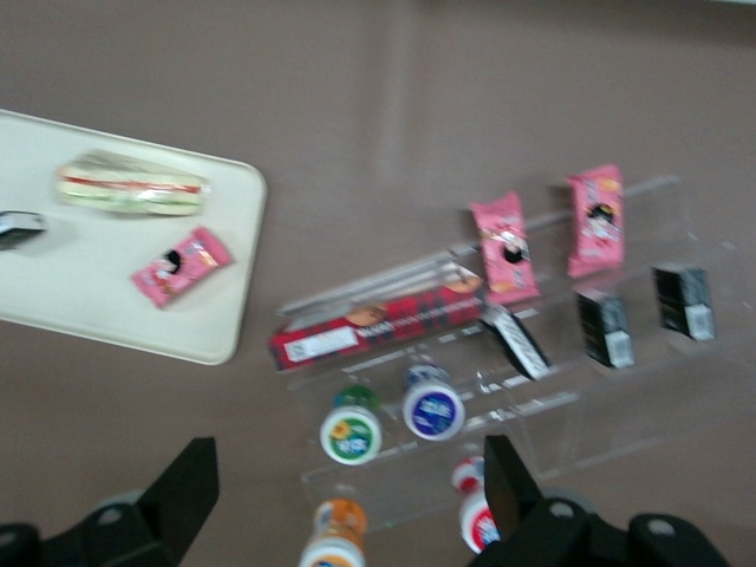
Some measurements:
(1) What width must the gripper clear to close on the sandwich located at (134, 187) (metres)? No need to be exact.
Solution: 0.07 m or so.
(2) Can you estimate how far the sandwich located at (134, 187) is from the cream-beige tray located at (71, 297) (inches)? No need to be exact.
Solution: It comes to 7 in.
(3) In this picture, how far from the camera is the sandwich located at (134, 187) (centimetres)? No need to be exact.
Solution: Its depth is about 57 cm.
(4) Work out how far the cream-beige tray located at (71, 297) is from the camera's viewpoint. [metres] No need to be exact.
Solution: About 0.60 m.
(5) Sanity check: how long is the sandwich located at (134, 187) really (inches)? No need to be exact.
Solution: Around 7 in long.
